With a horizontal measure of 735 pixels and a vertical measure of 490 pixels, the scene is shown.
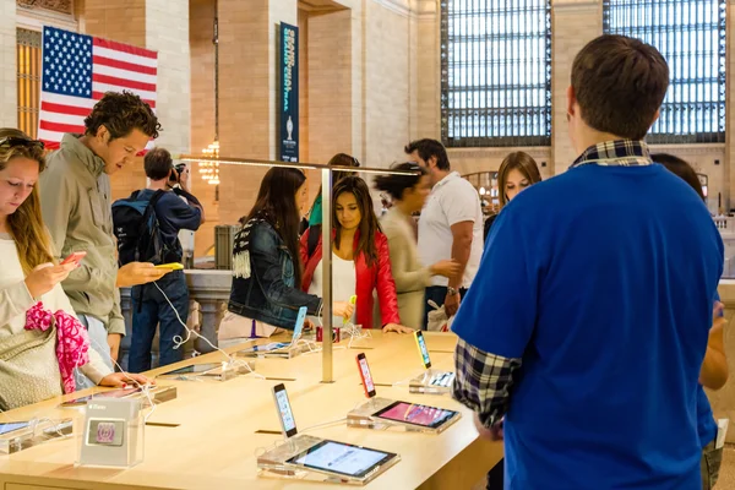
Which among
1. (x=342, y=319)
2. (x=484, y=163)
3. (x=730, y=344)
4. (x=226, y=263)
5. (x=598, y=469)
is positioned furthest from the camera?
(x=484, y=163)

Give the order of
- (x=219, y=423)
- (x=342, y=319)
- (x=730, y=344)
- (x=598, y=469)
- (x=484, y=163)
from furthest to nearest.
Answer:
1. (x=484, y=163)
2. (x=730, y=344)
3. (x=342, y=319)
4. (x=219, y=423)
5. (x=598, y=469)

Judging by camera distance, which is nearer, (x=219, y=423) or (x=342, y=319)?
(x=219, y=423)

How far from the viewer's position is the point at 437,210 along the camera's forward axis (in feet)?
19.0

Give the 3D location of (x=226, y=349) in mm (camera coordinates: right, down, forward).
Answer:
(-588, 435, 4031)

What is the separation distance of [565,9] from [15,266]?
24.2m

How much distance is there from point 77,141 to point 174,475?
77.6 inches

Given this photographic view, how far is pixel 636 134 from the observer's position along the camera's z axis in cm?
182

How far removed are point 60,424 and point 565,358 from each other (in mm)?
1430

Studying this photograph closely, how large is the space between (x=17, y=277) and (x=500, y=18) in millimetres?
25850

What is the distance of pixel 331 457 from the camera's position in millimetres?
2213

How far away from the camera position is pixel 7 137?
2.98 metres

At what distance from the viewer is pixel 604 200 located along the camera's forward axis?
1749 mm

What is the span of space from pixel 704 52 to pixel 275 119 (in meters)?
15.8

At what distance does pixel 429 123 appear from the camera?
26.3 m

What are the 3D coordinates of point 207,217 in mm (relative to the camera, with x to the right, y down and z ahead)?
(-3135, -541, 19016)

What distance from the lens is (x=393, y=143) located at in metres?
23.2

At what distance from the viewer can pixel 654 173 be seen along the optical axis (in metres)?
1.83

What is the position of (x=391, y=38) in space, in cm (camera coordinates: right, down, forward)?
(57, -489, 2297)

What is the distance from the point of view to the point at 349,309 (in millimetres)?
3879

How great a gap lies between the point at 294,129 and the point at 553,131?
1125 cm

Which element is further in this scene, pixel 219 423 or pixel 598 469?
pixel 219 423

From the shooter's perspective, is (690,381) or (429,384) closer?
(690,381)
